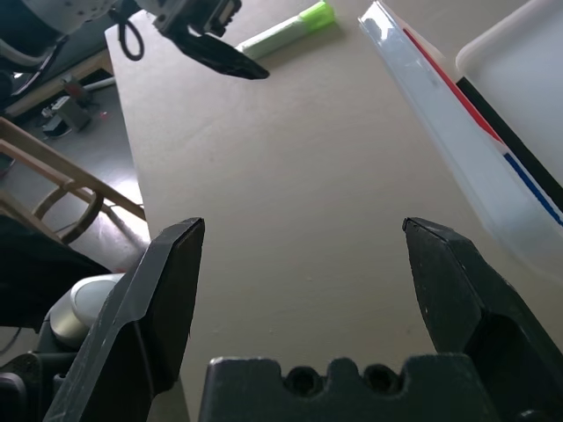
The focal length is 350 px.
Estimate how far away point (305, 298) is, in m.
0.20
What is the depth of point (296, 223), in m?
0.23
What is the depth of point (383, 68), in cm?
30.1
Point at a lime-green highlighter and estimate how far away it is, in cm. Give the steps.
Pixel: (318, 17)
Edges: (281, 22), (291, 41)
Size in pixels = √((291 - 281)² + (41 - 22)²) = 21 px
True size ≈ 2.3 cm
Depth = focal length × true size / size in pixels = 350 × 2.3 / 21 = 38.3 cm
